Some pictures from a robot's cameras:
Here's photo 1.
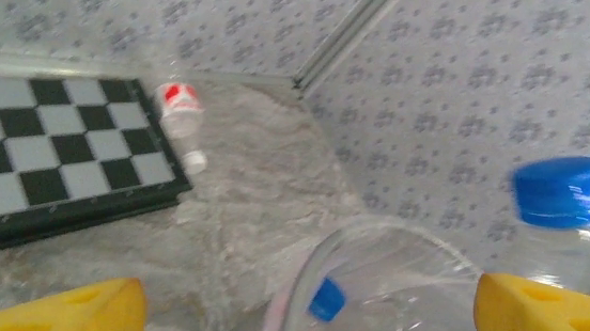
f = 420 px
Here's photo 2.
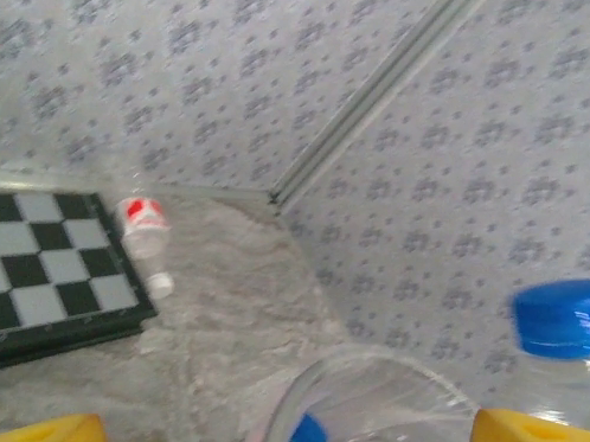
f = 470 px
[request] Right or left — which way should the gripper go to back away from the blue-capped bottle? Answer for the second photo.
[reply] left
